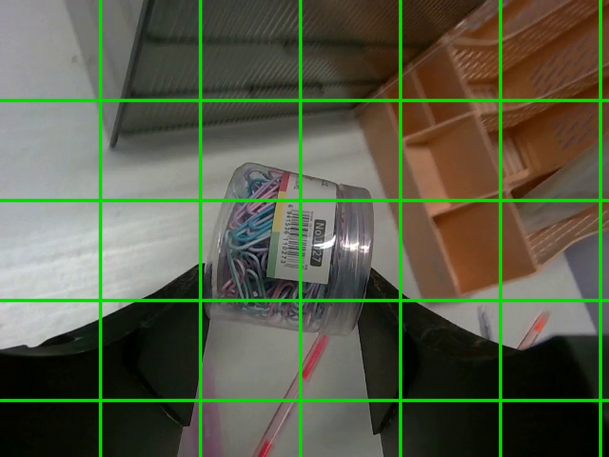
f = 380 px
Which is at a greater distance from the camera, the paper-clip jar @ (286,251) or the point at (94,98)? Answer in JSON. {"result": "point at (94,98)"}
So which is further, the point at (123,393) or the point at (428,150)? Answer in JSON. {"result": "point at (428,150)"}
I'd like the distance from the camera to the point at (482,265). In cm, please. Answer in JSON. {"result_cm": 37.8}
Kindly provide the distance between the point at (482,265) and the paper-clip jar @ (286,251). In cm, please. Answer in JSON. {"result_cm": 32.3}
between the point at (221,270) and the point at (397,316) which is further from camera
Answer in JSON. {"result": "point at (221,270)"}
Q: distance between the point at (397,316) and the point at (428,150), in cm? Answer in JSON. {"result_cm": 36.2}
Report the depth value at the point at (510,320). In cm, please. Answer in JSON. {"result_cm": 45.2}
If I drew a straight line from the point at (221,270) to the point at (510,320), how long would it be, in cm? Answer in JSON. {"result_cm": 44.7}
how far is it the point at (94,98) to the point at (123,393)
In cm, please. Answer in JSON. {"result_cm": 25.4}
